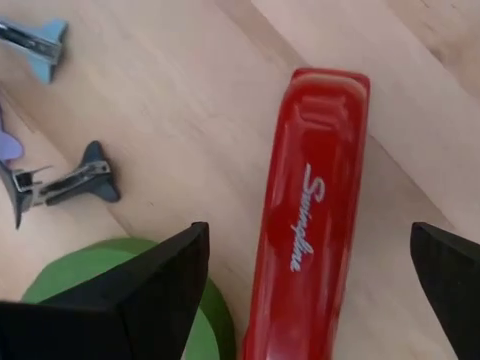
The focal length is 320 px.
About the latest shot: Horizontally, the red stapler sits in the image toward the right.
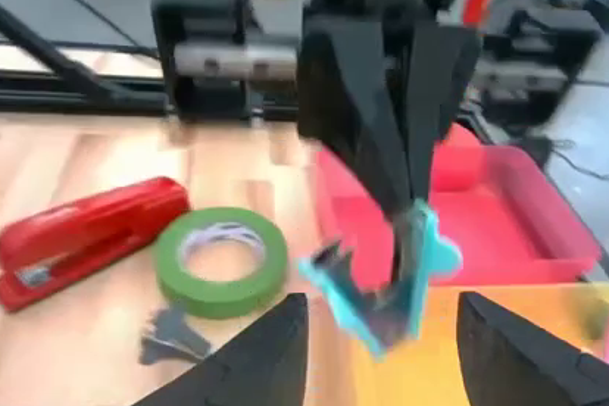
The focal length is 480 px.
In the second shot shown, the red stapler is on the left.
